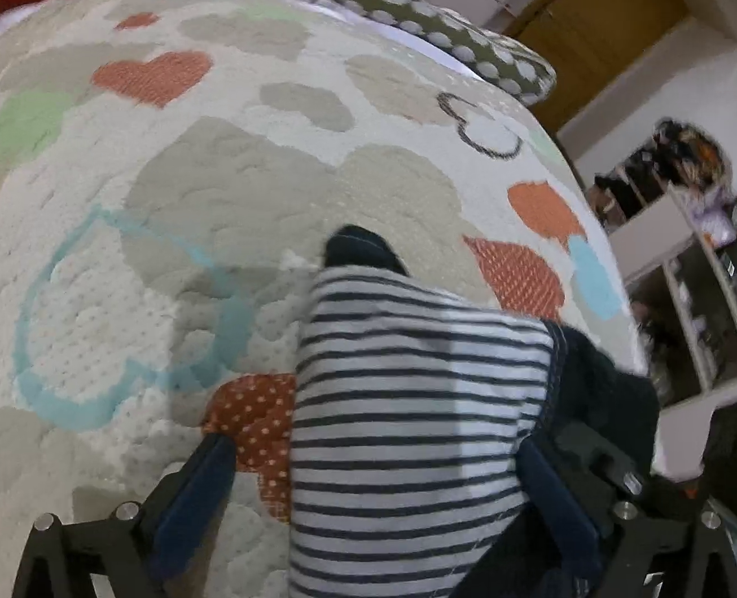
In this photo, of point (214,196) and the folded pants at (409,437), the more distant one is point (214,196).
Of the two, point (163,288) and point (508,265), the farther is point (508,265).
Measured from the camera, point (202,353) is 108 millimeters away.
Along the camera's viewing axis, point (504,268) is 213 millimeters out.
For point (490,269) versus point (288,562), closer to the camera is point (288,562).
